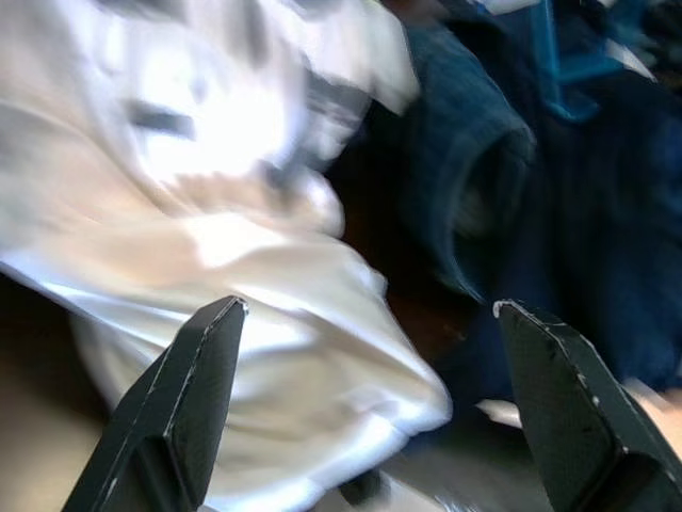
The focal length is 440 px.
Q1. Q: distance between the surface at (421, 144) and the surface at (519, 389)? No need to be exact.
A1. 18 centimeters

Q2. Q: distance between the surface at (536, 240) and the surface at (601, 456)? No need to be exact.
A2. 23 centimeters

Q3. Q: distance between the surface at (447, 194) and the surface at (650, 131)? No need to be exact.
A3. 13 centimeters

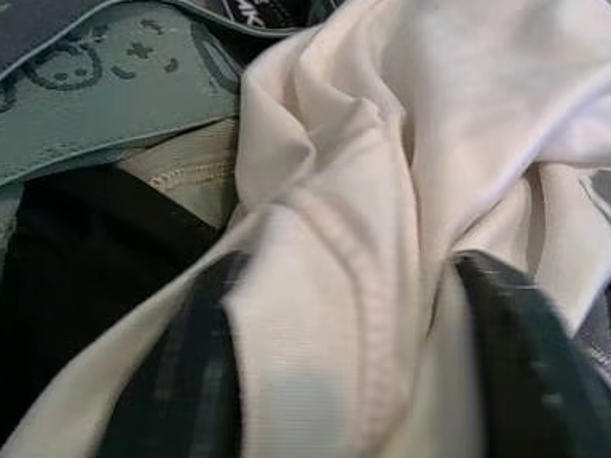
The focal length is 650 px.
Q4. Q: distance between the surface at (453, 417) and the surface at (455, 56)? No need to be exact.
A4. 8 centimeters

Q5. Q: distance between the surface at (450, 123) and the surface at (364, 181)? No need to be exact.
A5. 3 centimeters

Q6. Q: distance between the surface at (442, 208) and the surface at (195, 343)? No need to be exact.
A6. 5 centimeters

